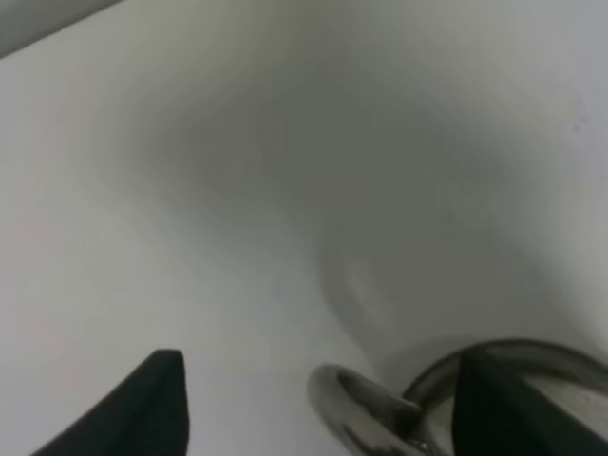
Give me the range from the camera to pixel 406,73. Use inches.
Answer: 9.1 inches
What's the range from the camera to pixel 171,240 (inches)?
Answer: 9.7 inches
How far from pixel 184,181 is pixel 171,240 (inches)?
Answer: 1.0 inches
